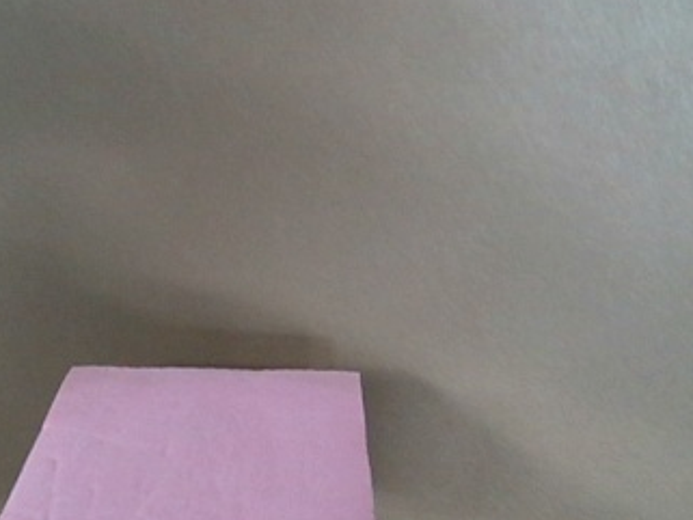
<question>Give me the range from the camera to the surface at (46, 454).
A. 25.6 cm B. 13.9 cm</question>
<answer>B</answer>
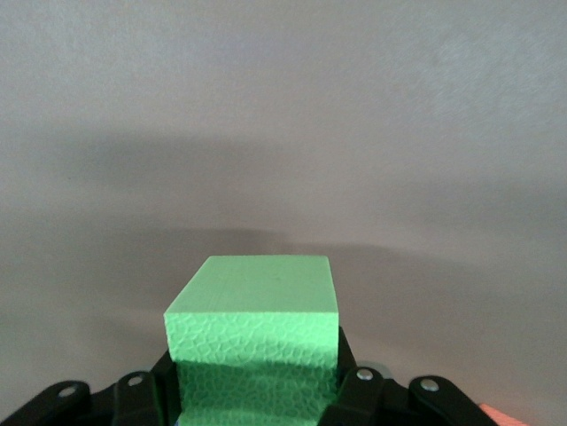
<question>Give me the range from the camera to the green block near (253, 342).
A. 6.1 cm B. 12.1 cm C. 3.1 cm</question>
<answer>B</answer>
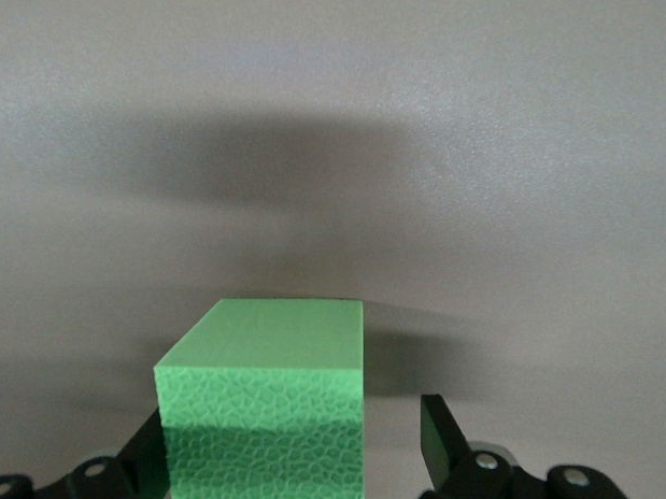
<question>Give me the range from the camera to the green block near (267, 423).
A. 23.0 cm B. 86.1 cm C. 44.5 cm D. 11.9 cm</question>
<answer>D</answer>
